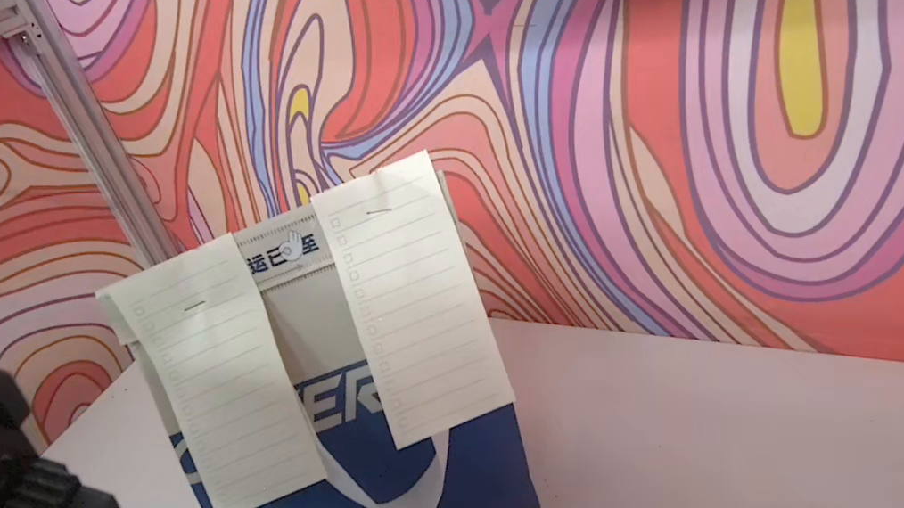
<question>Before I pick it up, is the white lined paper receipt at <389, 226> wider than 1 inch? True or false?</question>
<answer>true</answer>
<question>I want to know how far the white lined paper receipt at <389, 226> is from the camera. Answer in a sentence.</question>
<answer>I'd estimate 13.5 inches.</answer>
